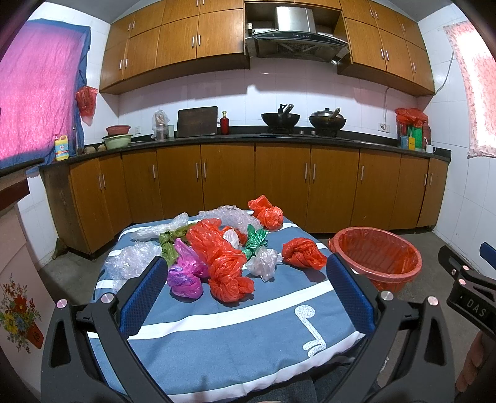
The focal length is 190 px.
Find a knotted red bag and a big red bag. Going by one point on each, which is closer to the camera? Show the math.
Knotted red bag: pixel (304, 252), depth: about 36.9 cm
Big red bag: pixel (228, 267), depth: about 28.9 cm
Compare the depths: 28.9 < 36.9
Closer: big red bag
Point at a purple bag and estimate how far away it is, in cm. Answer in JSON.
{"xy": [186, 276], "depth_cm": 29.6}
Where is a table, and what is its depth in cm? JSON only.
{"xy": [217, 335], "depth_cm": 22.8}
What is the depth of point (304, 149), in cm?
120.9
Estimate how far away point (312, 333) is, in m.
0.226
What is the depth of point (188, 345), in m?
0.204
